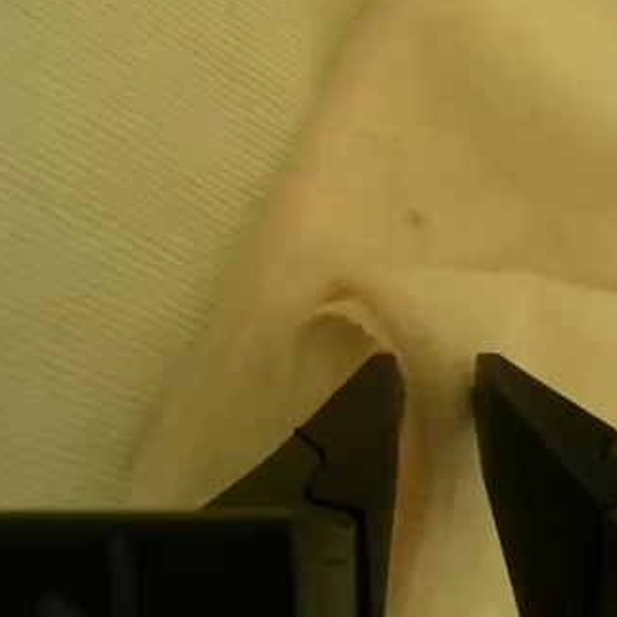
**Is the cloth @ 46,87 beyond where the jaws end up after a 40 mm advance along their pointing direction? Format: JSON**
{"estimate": false}

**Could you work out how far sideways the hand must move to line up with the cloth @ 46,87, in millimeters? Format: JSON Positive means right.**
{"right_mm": -70}

